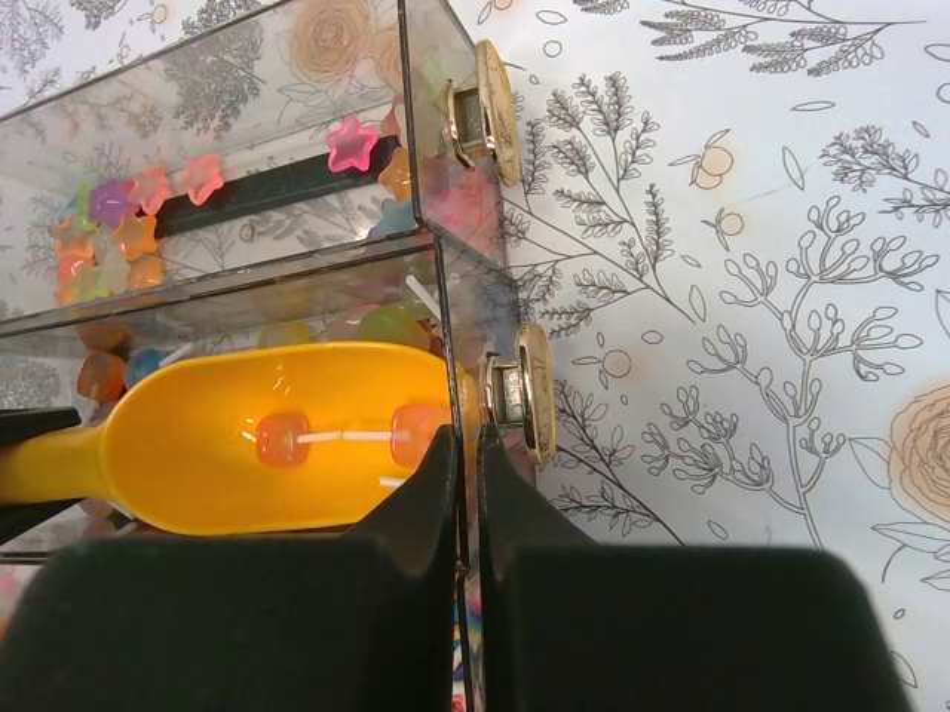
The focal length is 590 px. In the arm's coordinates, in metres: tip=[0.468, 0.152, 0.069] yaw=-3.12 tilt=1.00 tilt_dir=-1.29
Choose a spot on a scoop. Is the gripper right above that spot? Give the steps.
Scoop: pixel (172, 456)
Going straight down, the gripper lands at: (528, 430)
Offset right in the picture ≈ -0.110 m
Offset up in the picture ≈ -0.010 m
Picture right, in the arm's axes = (cos(yaw), sin(yaw)) = (cos(-3.12), sin(-3.12)) = (-1.000, -0.022)
Picture up, in the arm's axes = (-sin(yaw), cos(yaw)) = (0.022, -1.000)
Move = offset right · picture right + offset up · picture up = -0.110 · (-1.000, -0.022) + (-0.010) · (0.022, -1.000) = (0.110, 0.012) m
Goal = tip + move = (0.468, 0.152) + (0.110, 0.012) = (0.578, 0.164) m
Distance to move = √(0.110² + 0.012²) = 0.111 m
Lined up (within 0.02 m)? 0.111 ≥ 0.02, so no
